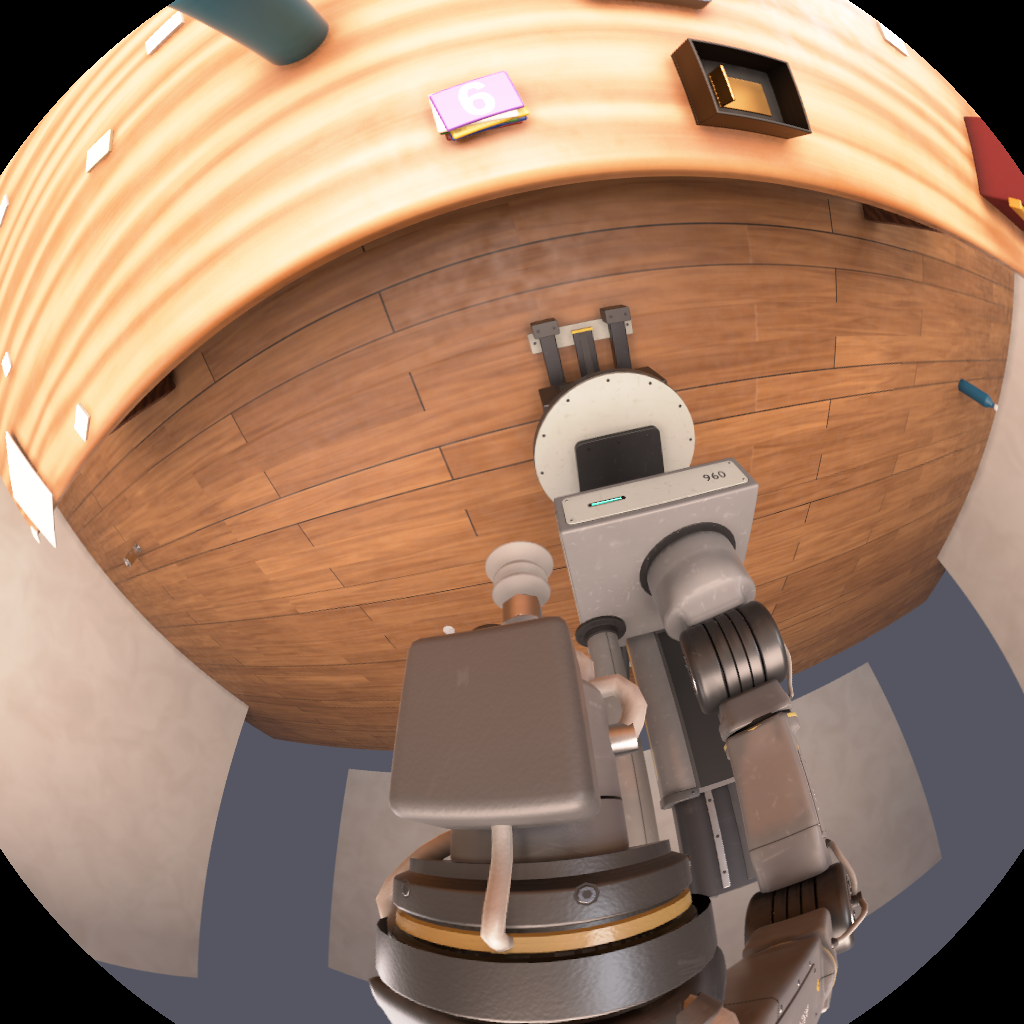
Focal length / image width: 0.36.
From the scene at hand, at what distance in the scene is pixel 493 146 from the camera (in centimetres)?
18.3

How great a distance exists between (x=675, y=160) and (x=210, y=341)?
1361mm

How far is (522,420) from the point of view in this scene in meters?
1.108

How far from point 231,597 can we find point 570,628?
188.3 centimetres

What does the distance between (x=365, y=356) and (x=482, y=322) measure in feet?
1.171

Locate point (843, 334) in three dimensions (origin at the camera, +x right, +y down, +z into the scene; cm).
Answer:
(123.1, -65.9, 86.2)

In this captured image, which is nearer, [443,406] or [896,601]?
[443,406]

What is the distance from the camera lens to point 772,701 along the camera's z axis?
28.5cm

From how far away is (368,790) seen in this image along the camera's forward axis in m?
3.638

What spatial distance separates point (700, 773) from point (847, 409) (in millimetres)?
1522

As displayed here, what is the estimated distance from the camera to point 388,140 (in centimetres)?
17.1

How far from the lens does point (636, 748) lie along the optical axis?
2.81 inches

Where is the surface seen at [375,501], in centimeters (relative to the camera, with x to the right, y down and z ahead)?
(-49.3, -3.8, 127.3)

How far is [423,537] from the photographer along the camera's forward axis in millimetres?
1379

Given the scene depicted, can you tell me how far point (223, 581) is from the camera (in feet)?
5.084

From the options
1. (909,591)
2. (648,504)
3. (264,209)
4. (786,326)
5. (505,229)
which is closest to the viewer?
(264,209)

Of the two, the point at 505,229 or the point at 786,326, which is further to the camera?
the point at 786,326

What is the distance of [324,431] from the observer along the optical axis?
1097 mm

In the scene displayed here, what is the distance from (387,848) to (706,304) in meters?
5.522

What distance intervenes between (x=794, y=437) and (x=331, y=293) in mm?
1680

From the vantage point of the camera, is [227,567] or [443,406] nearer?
[443,406]

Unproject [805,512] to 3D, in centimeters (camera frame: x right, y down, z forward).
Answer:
(138.8, 0.2, 136.3)

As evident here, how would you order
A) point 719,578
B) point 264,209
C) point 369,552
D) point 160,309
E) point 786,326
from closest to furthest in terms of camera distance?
point 264,209 → point 160,309 → point 719,578 → point 786,326 → point 369,552
